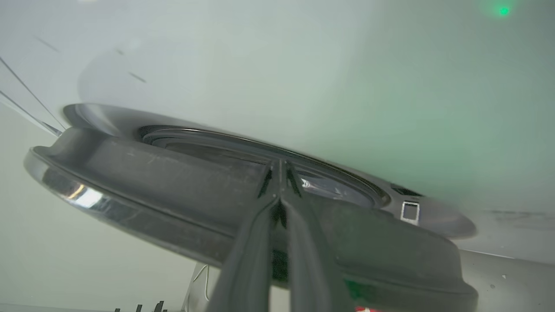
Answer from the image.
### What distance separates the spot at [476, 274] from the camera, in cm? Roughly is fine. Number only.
45

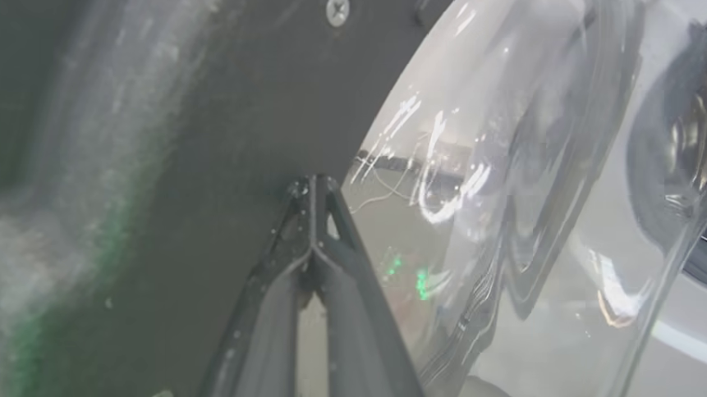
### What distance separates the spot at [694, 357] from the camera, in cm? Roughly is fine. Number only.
49

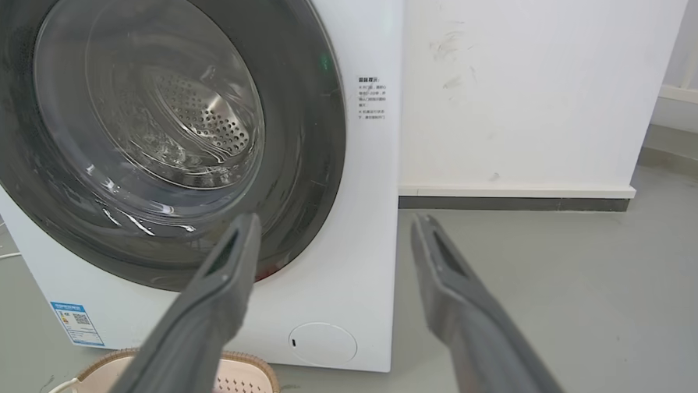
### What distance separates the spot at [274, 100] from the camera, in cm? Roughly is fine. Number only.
42

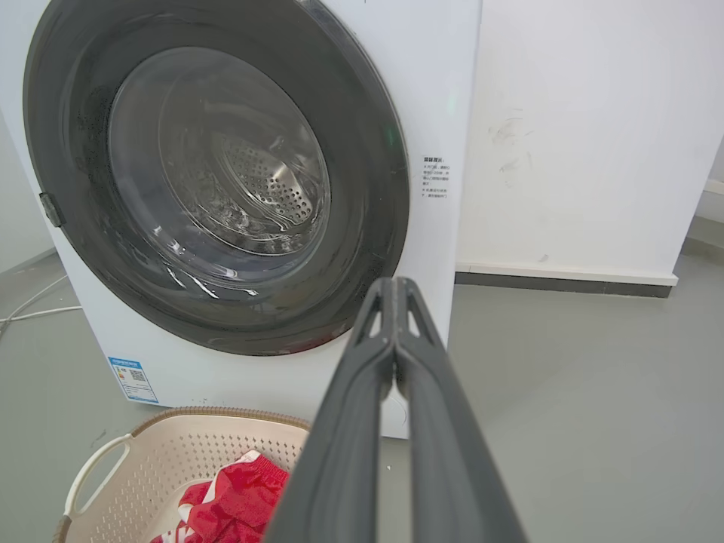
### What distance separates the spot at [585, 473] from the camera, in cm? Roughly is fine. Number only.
61

